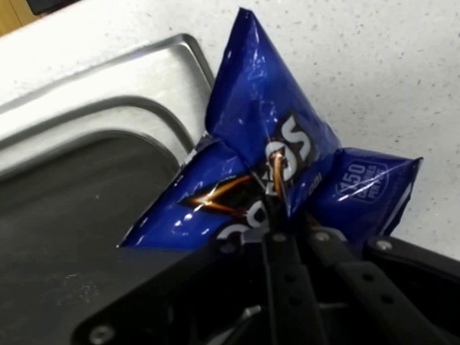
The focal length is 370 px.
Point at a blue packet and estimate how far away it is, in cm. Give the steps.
Location: (357, 203)
Endpoints: (332, 169), (402, 213)
Size in pixels = √((402 − 332)² + (213 − 169)²) = 83 px
Physical size ≈ 3.4 cm
Depth = focal length × physical size / size in pixels = 370 × 3.4 / 83 = 15.2 cm
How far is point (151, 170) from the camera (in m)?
0.398
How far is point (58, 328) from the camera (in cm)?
45.2
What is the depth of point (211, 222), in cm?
15.4
